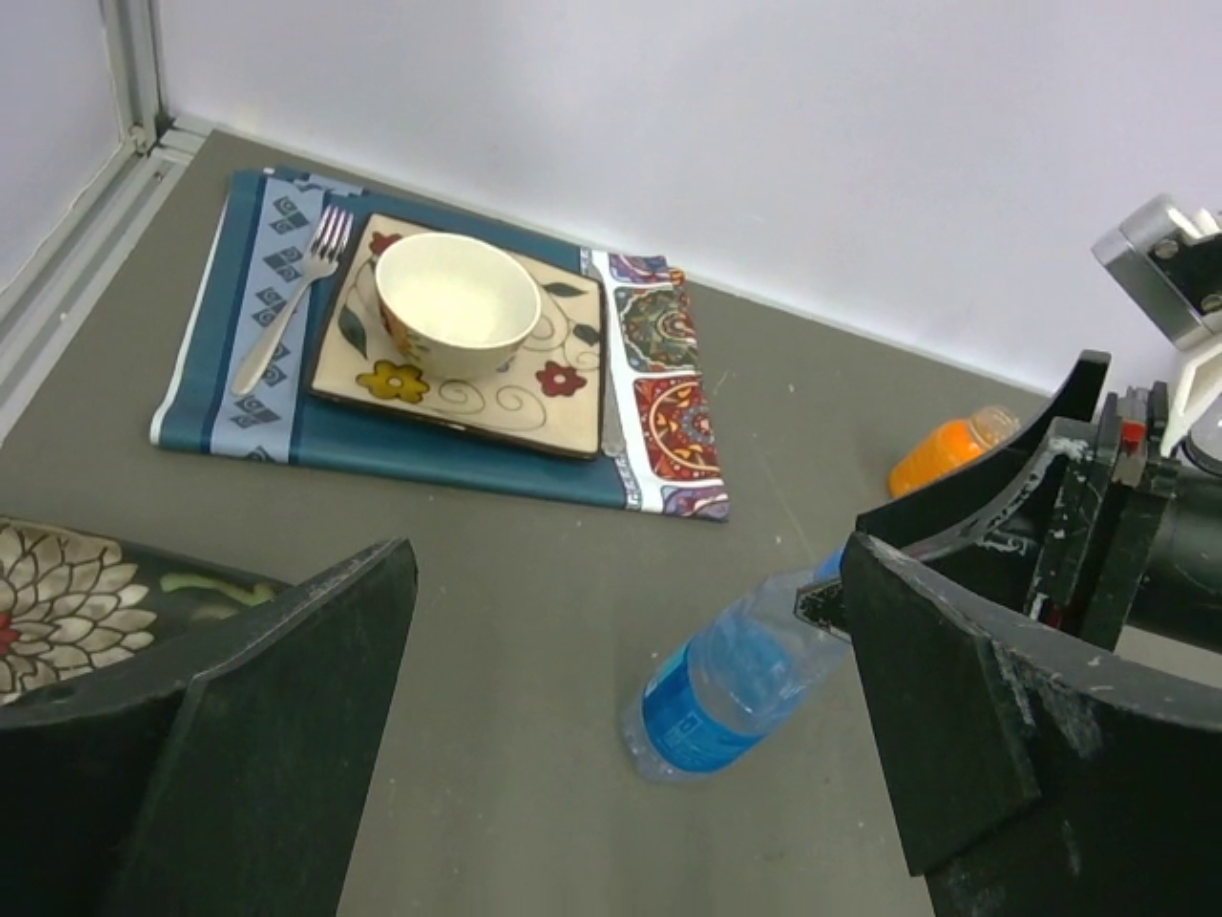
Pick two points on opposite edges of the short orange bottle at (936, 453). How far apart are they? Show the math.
Actual span ~ 11.7 cm
Edges: (888, 479), (1011, 414)
Apparent span = sqrt((1011 - 888)**2 + (479 - 414)**2) = 139 px
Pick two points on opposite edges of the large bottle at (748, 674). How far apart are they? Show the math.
Actual span ~ 5.9 cm
Edges: (709, 627), (785, 718)
Apparent span = sqrt((785 - 709)**2 + (718 - 627)**2) = 119 px
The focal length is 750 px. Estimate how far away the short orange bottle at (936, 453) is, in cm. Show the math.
Depth = focal length * actual span / apparent span = 750 * 11.7 / 139 = 63.1 cm
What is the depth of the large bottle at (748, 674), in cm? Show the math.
Depth = focal length * actual span / apparent span = 750 * 5.9 / 119 = 37.2 cm
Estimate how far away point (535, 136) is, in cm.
68.9
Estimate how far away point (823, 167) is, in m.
0.715
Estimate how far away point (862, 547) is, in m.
0.139
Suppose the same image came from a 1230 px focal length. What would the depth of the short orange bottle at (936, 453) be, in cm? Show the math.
Depth = focal length * actual span / apparent span = 1230 * 11.7 / 139 = 103.5 cm
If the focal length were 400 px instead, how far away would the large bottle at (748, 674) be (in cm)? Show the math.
Depth = focal length * actual span / apparent span = 400 * 5.9 / 119 = 19.8 cm
